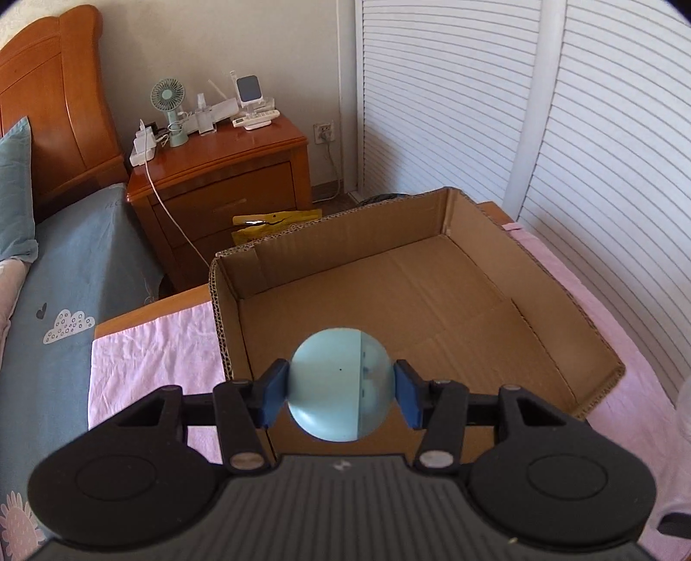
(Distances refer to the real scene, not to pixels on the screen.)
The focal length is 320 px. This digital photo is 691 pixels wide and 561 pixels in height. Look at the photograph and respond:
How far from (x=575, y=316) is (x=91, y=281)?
71.1 cm

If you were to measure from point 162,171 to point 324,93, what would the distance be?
0.700m

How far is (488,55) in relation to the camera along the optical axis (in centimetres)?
48.5

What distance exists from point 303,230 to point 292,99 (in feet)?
3.244

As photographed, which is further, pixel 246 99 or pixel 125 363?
pixel 246 99

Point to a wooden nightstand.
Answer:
(225, 181)

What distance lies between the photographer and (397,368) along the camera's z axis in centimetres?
13.7

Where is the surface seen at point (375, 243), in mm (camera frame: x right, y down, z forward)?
(36, -49, 327)

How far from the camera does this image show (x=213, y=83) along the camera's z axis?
84.6 cm

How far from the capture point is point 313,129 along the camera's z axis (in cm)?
114.0

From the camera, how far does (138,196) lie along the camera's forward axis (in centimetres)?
63.8

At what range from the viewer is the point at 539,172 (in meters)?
0.493

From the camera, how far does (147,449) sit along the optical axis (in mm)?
56

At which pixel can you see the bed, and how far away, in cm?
(64, 294), 45.2 cm

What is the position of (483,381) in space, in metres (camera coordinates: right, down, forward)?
(0.114, 0.072, 0.232)

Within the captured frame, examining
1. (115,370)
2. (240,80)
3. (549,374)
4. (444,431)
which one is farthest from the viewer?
(240,80)

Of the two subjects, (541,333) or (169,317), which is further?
(169,317)

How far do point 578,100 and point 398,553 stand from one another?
59.6 centimetres

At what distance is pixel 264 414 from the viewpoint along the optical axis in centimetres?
9.9
